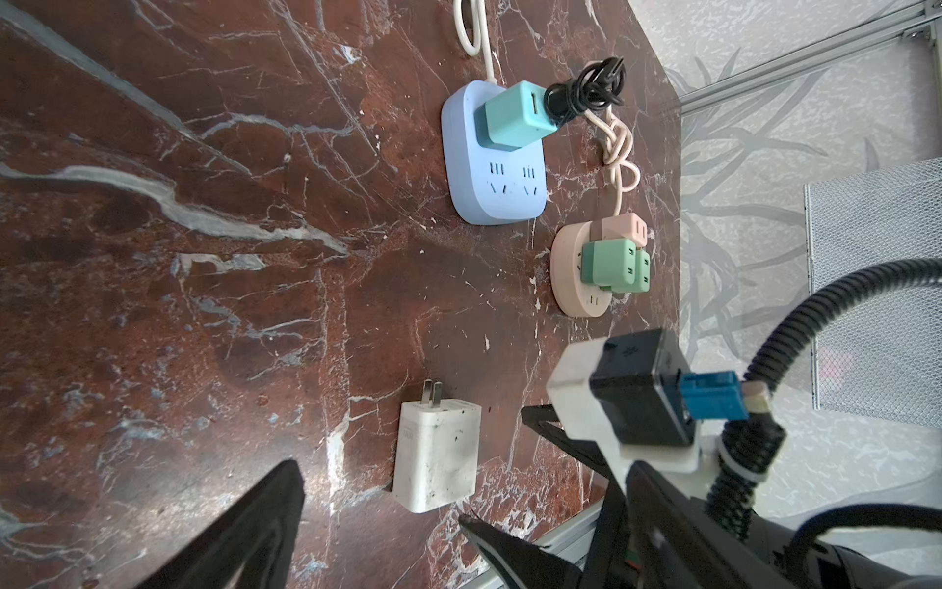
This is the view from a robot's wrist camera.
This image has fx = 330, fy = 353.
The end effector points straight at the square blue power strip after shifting one inch to the right and two inches up.
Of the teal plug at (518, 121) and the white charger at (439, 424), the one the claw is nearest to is the white charger.
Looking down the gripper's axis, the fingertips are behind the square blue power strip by eight inches.
